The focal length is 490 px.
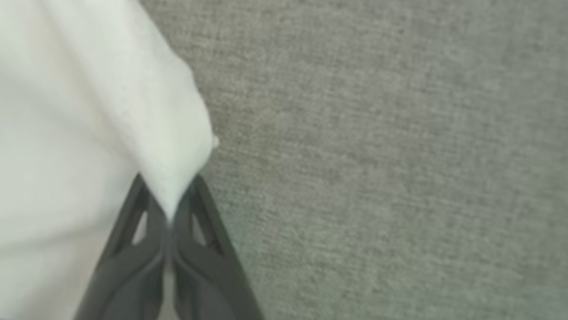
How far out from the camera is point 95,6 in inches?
3.54

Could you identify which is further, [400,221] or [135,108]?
[400,221]

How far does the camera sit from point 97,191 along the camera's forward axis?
0.10 metres

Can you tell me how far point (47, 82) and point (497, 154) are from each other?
0.319ft

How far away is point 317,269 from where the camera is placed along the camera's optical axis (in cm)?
11.1

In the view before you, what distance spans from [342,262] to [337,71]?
1.60 inches

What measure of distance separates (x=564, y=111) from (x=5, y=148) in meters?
0.12

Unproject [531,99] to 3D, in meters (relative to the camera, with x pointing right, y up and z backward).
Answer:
(0.051, 0.013, -0.120)

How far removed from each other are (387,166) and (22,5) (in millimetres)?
85

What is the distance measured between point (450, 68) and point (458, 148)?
17 mm

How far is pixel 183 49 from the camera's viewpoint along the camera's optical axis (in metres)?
0.10

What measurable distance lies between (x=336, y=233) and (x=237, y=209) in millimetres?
22

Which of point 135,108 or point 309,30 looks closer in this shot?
point 135,108

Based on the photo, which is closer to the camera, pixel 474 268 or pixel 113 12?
pixel 113 12

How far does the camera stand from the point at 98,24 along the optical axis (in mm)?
90

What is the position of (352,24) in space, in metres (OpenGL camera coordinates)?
(0.014, 0.029, -0.111)

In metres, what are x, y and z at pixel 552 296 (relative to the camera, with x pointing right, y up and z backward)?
(0.056, -0.029, -0.122)

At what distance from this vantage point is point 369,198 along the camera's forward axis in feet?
0.37

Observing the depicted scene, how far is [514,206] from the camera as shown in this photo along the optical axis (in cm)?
12.0

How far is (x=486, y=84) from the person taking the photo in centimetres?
11.8

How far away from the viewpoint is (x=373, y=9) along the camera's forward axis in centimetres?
11.2
